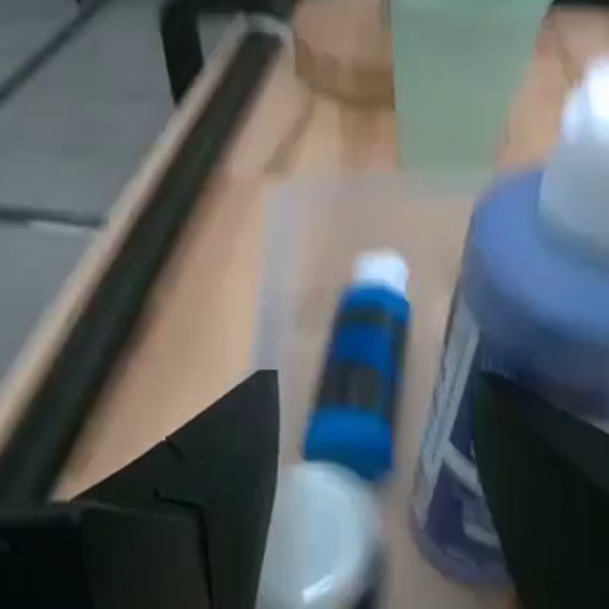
Operator: Suppose a light puff of air blows the tall blue bottle located at <599, 328> slightly toward the camera's right. Do the tall blue bottle located at <599, 328> and the small blue bottle located at <361, 372> end up further apart or closer together?
Robot: further apart
Operator: Going sideways from the right border of the picture to the tall blue bottle located at <599, 328>, would the path cross the small blue bottle located at <361, 372>'s horizontal position?
Robot: no
